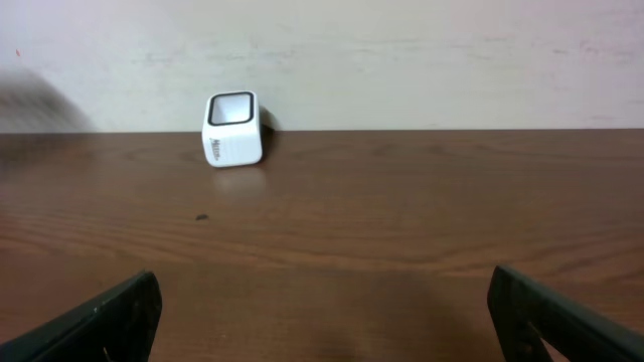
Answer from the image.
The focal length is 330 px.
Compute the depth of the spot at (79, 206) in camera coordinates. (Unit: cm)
44.9cm.
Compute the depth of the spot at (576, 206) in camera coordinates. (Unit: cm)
37.9cm.
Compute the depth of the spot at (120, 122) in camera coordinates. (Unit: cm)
67.3cm.
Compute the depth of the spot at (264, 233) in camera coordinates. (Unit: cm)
37.4cm.
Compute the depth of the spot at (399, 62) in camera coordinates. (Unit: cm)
53.6cm.
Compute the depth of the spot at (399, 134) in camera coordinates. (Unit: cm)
58.2cm.
